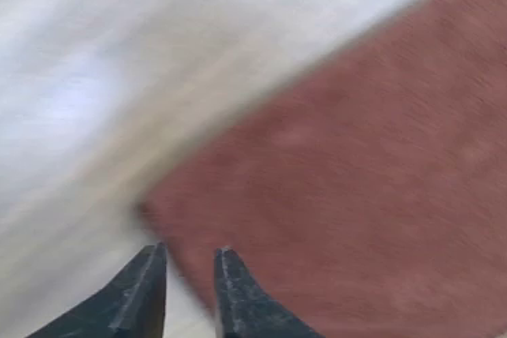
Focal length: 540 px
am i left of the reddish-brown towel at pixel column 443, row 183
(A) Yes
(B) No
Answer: A
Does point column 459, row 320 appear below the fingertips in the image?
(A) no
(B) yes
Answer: B
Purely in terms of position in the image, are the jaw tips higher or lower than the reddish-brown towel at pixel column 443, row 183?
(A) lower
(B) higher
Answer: A
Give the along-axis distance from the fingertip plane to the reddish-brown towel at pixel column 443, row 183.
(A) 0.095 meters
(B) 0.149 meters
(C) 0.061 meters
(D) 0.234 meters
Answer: C
